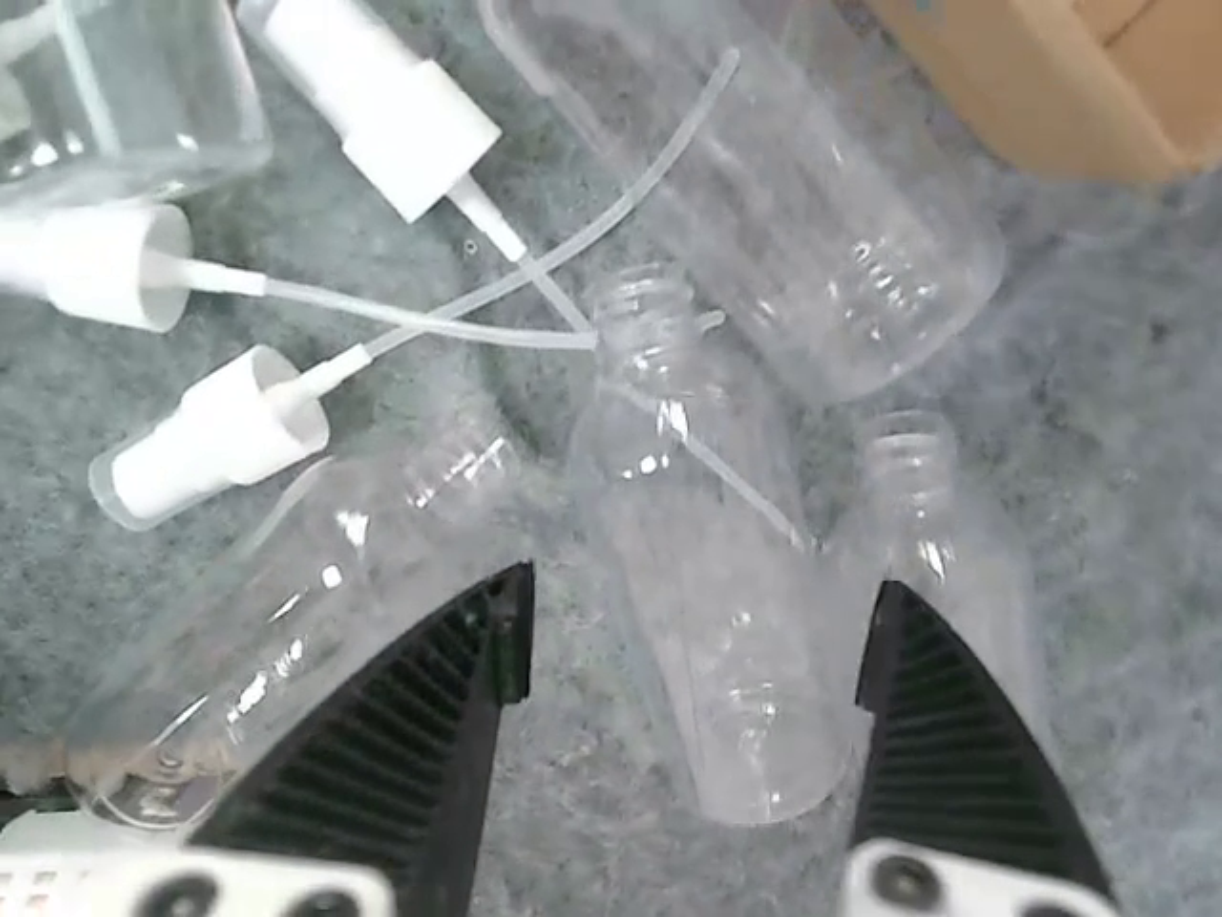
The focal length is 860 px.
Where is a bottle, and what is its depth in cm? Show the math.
Position in the image: (680, 472)
Opposite edges: (609, 572), (796, 520)
Size in the image = √((796 − 609)² + (572 − 520)²) = 194 px
Real size ≈ 4.4 cm
Distance = focal length × real size ÷ size in the image = 860 × 4.4 ÷ 194 = 19.5 cm
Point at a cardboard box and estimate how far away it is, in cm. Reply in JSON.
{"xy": [1075, 86], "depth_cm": 12.2}
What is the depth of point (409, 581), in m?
0.197
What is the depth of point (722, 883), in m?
0.233
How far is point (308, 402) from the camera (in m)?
0.169
